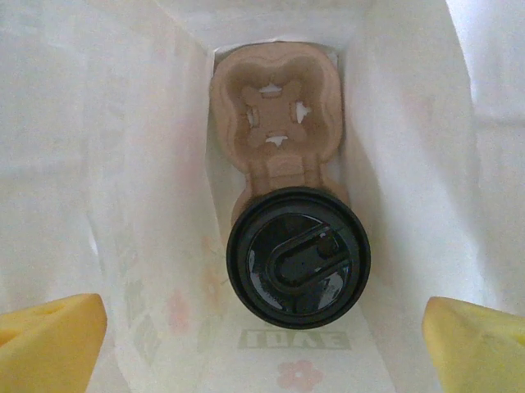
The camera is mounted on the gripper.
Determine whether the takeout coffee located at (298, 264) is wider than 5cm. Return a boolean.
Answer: True
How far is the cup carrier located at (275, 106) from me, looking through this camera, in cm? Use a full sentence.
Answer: Seen from the camera, the cup carrier located at (275, 106) lies at a depth of 30.6cm.
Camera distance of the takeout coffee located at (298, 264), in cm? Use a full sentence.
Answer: Measured from the camera, the takeout coffee located at (298, 264) is 18.8cm away.
